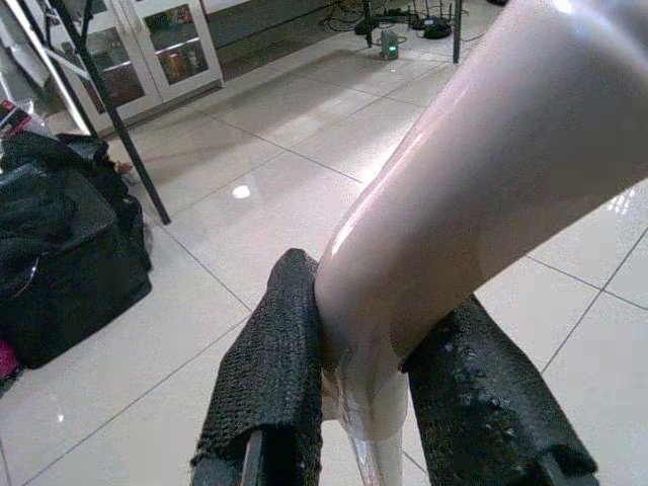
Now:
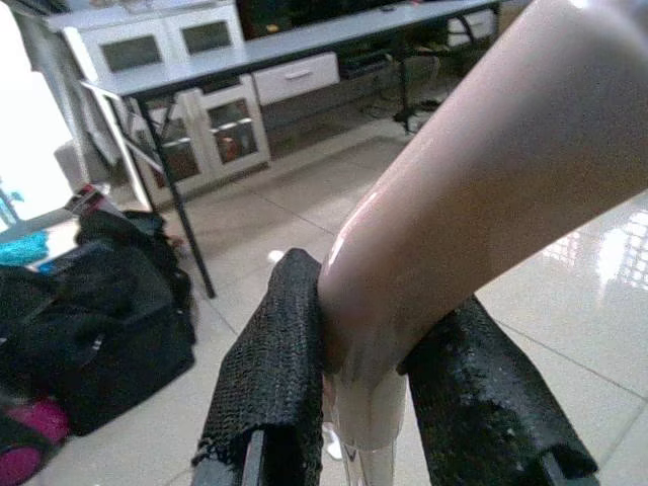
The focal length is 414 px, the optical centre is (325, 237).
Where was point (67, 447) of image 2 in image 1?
[20, 379]
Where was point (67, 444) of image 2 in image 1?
[19, 377]
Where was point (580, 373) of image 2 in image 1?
[546, 271]
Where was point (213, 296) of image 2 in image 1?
[167, 221]
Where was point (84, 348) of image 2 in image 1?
[17, 275]
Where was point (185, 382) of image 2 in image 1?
[143, 308]
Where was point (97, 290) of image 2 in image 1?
[28, 214]
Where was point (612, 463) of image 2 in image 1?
[573, 349]
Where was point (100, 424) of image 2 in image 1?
[53, 357]
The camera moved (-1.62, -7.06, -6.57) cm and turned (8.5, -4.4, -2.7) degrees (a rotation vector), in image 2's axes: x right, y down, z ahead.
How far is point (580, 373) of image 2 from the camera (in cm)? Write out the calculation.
In image 1: (546, 271)
Lens distortion: small
With the camera's turn undone = (546, 271) rotated by (-8.5, 4.4, 2.7) degrees = (592, 349)
Shift in y = 349 - 373 = -24 px
Pixels from centre = 349 - 237 = 112 px
Depth = (focal length * move down - pixels from centre * move ahead) / shift = (414 * (-7.06) - 112 * (-6.57)) / (-24) = (-2922.84 - (-735.84)) / (-24) = -2187 / (-24) = 91.1 cm
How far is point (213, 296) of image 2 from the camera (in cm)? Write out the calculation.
In image 1: (167, 221)
Lens distortion: small
With the camera's turn undone = (167, 221) rotated by (-8.5, 4.4, 2.7) degrees = (201, 276)
Shift in y = 276 - 296 = -20 px
Pixels from centre = 276 - 237 = 39 px
Depth = (focal length * move down - pixels from centre * move ahead) / shift = (414 * (-7.06) - 39 * (-6.57)) / (-20) = (-2922.84 - (-256.23)) / (-20) = -2666.61 / (-20) = 133.3 cm
